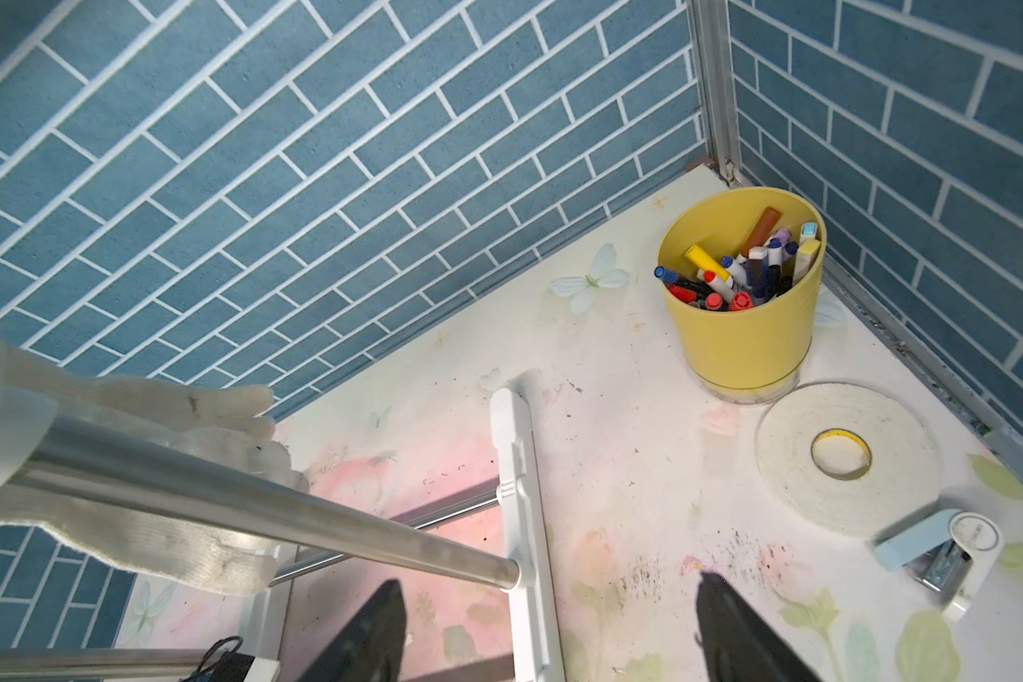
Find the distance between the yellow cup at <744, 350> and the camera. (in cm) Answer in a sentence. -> The camera is separated from the yellow cup at <744, 350> by 32 centimetres.
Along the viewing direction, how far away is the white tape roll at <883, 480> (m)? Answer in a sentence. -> The z-distance from the camera to the white tape roll at <883, 480> is 0.33 metres.
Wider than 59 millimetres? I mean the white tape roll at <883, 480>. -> yes
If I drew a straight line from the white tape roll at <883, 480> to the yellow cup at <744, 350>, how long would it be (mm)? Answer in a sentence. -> The direct distance between the white tape roll at <883, 480> and the yellow cup at <744, 350> works out to 146 millimetres.
